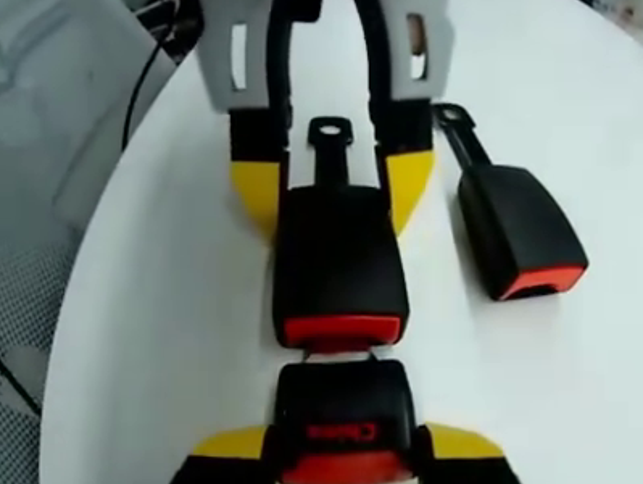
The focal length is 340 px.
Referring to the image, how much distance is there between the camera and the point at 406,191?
0.143 meters

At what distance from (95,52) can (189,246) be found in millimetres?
213

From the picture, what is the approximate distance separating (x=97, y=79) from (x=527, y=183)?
32.1cm

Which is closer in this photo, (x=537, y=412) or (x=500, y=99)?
(x=537, y=412)

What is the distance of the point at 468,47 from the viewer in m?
0.309

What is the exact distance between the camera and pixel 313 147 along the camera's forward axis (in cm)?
20.5

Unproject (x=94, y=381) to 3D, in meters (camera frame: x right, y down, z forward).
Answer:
(-0.113, 0.065, 0.130)

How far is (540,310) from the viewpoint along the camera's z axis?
5.63 inches

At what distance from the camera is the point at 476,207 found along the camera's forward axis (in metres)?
0.154

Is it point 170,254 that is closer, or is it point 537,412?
point 537,412

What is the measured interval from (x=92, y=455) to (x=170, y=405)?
53 millimetres

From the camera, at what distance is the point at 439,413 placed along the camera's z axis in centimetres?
12.1

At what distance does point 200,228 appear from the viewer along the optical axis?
0.581 feet

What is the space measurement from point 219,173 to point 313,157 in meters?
0.058

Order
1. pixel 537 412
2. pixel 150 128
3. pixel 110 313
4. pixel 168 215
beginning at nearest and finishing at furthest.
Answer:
pixel 537 412
pixel 110 313
pixel 168 215
pixel 150 128

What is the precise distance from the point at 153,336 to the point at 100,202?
11.3 cm

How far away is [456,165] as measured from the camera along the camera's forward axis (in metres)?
0.198

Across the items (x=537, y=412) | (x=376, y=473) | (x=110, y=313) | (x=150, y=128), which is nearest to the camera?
(x=376, y=473)

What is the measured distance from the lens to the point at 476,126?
21.6cm

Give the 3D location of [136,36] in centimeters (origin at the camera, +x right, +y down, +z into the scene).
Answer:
(-17.8, -20.3, 25.0)

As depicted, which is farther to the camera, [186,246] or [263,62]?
[186,246]

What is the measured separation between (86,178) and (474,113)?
299mm

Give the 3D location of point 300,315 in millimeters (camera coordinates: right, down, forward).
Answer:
(-7, 25, 115)
